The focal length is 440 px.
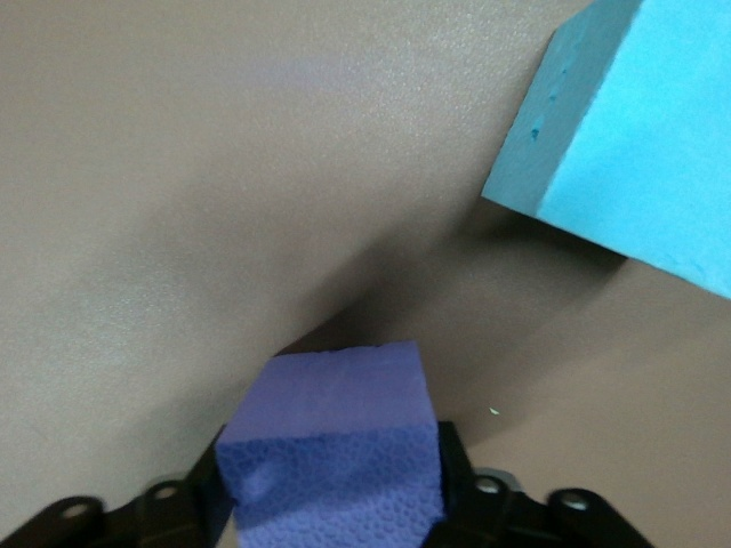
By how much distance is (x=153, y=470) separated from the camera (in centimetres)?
18.7

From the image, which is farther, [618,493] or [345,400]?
[618,493]

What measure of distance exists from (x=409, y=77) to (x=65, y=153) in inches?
4.85

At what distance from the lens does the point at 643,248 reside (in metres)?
0.10

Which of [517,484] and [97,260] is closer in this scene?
[517,484]

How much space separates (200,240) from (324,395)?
7.5cm

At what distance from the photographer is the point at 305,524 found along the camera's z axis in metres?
0.12

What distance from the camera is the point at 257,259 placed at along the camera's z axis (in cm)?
16.3

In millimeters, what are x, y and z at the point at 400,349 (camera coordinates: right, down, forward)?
(12, 27, 162)

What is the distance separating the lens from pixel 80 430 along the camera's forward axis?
7.21 inches

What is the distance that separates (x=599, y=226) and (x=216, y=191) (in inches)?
4.82

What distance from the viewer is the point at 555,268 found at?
0.526 ft

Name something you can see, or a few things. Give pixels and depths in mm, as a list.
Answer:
- light blue block (621, 148): 95 mm
- purple block (329, 458): 114 mm

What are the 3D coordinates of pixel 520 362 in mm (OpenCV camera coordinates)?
(59, 33, 170)

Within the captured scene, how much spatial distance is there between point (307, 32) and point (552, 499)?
152 millimetres

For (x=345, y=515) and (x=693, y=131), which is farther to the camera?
(x=345, y=515)

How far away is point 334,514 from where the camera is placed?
116 mm

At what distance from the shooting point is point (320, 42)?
14.4cm
